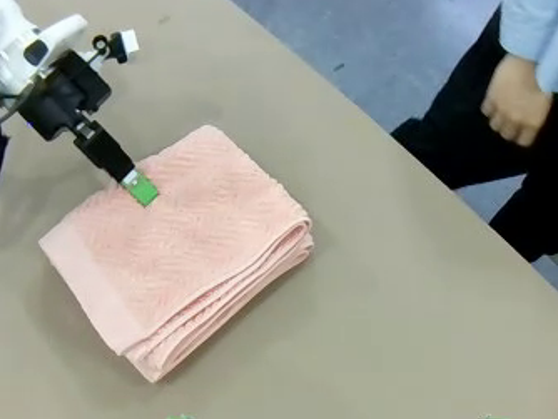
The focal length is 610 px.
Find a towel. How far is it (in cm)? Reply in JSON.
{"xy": [162, 272], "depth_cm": 60.4}
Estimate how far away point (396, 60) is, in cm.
200.2
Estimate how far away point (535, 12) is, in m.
0.611
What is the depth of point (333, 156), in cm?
74.2
